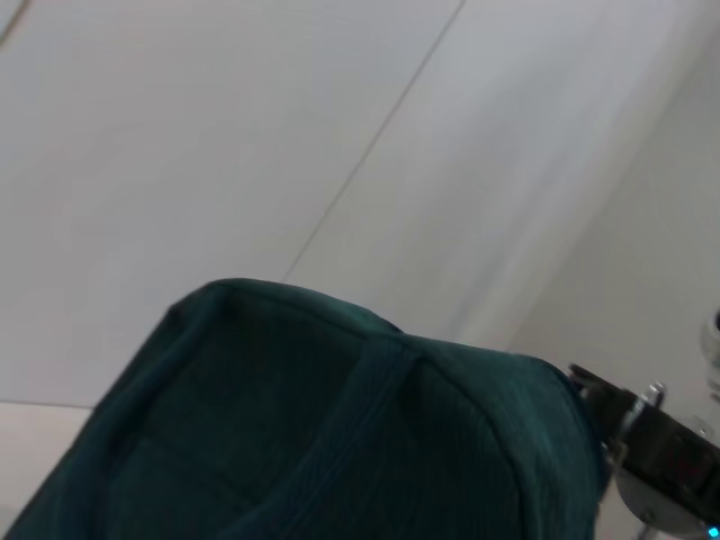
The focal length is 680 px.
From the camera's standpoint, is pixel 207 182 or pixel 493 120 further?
pixel 493 120

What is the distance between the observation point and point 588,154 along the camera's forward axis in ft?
4.377

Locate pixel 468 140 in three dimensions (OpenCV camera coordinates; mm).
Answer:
(145, -168, 863)

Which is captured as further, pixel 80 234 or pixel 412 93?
pixel 412 93

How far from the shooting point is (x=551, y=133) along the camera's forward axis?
43.15 inches

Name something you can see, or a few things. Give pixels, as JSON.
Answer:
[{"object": "blue bag", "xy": [282, 440]}]

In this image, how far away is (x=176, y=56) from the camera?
0.450 meters

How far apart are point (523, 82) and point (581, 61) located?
0.607ft

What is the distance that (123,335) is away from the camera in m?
0.551

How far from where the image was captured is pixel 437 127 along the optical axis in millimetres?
781

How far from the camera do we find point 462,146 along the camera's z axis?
33.90 inches

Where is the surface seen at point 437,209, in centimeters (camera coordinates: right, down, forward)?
(11.0, -8.3, 89.7)

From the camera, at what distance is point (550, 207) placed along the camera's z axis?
1.319 meters

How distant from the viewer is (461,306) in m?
1.198

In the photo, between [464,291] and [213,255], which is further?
[464,291]

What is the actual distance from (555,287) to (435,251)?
31.80 inches

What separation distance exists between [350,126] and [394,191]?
0.149m

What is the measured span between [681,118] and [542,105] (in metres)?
0.868
